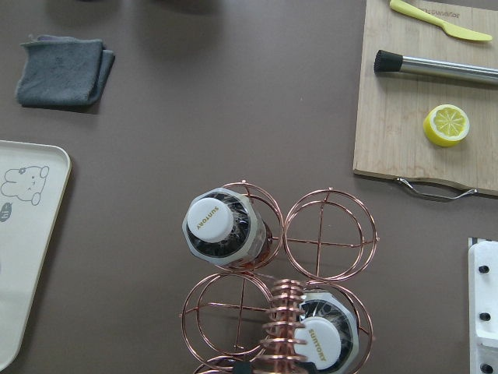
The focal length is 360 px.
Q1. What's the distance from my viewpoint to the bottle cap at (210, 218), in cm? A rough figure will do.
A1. Roughly 28 centimeters from the viewpoint.

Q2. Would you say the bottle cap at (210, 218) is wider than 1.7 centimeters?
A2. yep

